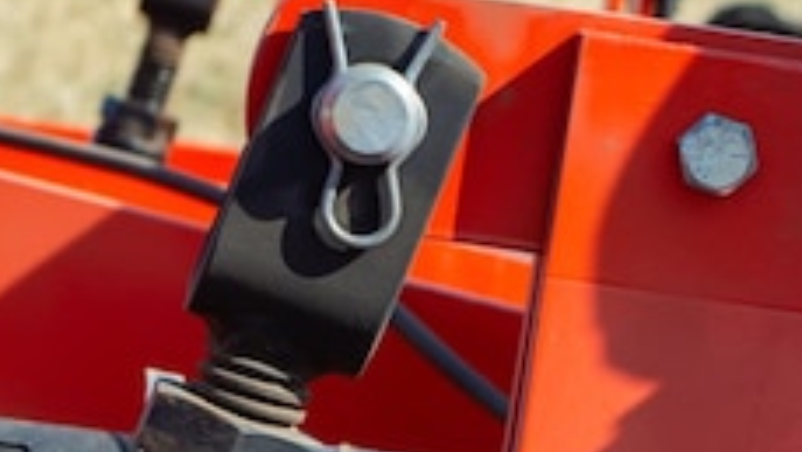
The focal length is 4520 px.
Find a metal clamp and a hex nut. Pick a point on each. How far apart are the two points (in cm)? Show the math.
Metal clamp: at (369, 134), depth ≈ 140.4 cm
Hex nut: at (229, 450), depth ≈ 146.5 cm
Difference in the image plane ≈ 10.5 cm
Depth difference = 146.5 − 140.4 = 6.1 cm
Distance = √(difference in the image plane² + depth difference²) = √(10.5² + 6.1²) = 12.1 cm
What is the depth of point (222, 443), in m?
1.465
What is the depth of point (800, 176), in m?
1.429
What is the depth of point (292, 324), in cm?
143.7
